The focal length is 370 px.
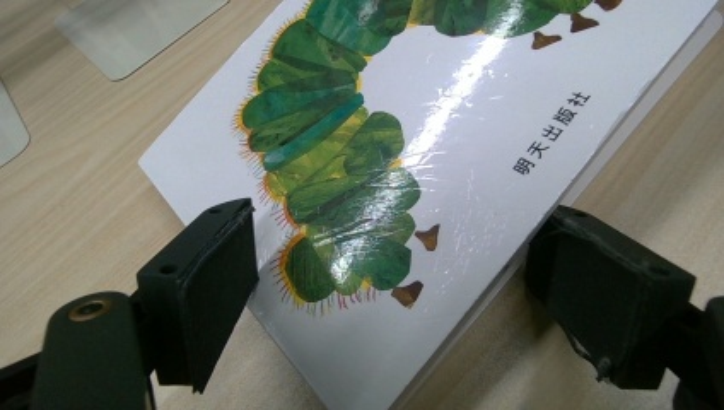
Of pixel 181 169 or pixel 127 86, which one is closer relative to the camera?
pixel 181 169

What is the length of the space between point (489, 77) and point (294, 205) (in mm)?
59

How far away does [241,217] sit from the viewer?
8.4 centimetres

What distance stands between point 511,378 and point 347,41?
105mm

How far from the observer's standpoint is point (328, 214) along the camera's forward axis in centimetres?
9.2

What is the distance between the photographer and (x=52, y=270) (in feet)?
0.476

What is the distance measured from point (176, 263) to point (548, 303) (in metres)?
0.077

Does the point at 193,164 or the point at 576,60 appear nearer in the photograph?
the point at 576,60

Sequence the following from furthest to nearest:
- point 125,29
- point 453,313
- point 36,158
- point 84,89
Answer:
point 125,29 → point 84,89 → point 36,158 → point 453,313

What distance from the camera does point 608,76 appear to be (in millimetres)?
83

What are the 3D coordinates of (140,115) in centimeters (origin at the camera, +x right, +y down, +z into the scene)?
(-11.1, -4.5, 18.5)

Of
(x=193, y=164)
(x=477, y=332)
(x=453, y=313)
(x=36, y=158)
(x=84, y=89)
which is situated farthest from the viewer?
(x=84, y=89)

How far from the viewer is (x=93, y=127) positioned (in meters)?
0.190

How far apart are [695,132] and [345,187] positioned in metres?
0.112

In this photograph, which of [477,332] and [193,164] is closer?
[477,332]

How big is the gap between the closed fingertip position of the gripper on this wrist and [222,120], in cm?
6.8

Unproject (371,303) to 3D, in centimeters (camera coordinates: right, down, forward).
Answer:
(0.2, 2.1, 8.1)

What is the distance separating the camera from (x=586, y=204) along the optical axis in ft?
0.365

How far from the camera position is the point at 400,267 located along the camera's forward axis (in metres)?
0.082

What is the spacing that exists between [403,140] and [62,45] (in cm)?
28.0

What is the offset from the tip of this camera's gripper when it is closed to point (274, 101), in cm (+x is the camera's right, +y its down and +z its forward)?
(-3.7, -4.0, 0.3)

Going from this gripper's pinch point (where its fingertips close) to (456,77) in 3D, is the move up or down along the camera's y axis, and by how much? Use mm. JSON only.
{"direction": "up", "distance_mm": 40}

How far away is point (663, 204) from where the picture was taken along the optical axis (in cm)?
10.6

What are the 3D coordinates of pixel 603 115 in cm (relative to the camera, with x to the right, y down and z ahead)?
(5.3, -2.0, 8.1)

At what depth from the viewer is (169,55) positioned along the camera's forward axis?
0.210m

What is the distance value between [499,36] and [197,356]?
100 mm

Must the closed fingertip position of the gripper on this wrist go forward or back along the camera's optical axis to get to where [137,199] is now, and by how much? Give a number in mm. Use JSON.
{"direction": "forward", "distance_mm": 41}
